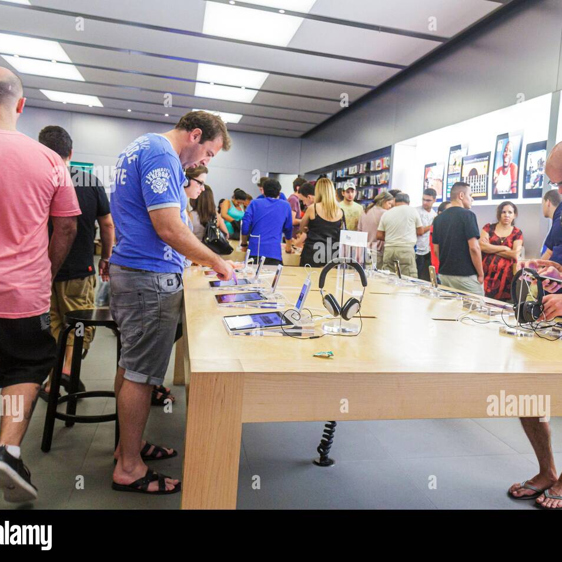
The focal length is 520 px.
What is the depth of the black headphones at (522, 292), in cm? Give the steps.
Opposite edges: (528, 268), (526, 323)
Real size ≈ 19.2 cm
Size in the image = √((528 − 526)² + (323 − 268)²) = 55 px
Distance = focal length × real size / size in the image = 520 × 19.2 / 55 = 181.5 cm
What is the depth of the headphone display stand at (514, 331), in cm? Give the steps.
Opposite edges: (498, 328), (534, 334)
Real size ≈ 12.5 cm
Size in the image = √((534 − 498)² + (334 − 328)²) = 36 px
Distance = focal length × real size / size in the image = 520 × 12.5 / 36 = 180.6 cm
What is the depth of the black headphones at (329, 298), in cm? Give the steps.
Opposite edges: (346, 257), (346, 321)
Real size ≈ 20.6 cm
Size in the image = 321 − 257 = 64 px
Distance = focal length × real size / size in the image = 520 × 20.6 / 64 = 167.4 cm
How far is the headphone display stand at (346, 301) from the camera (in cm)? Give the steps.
Opposite edges: (344, 257), (339, 335)
Real size ≈ 25.2 cm
Size in the image = √((344 − 339)² + (335 − 257)²) = 78 px
Distance = focal length × real size / size in the image = 520 × 25.2 / 78 = 168.0 cm
